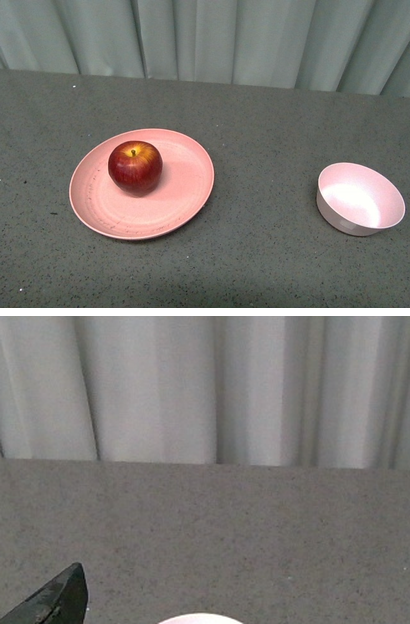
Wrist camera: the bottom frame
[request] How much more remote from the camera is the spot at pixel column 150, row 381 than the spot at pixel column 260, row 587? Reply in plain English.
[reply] Close to 15.5 cm.
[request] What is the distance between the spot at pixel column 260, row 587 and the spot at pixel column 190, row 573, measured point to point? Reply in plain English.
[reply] Best guess: 7.6 cm.
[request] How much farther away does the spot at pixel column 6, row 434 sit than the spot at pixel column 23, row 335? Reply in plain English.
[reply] Looks like 10.9 cm.
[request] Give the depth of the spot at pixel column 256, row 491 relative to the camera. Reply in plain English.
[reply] Looks like 65.4 cm.
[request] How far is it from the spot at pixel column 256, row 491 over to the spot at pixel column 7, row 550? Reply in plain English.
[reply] 30.7 cm or so.
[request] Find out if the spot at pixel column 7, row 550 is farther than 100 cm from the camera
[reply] No.
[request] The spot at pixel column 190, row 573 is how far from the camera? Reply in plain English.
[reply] Its depth is about 52.7 cm.
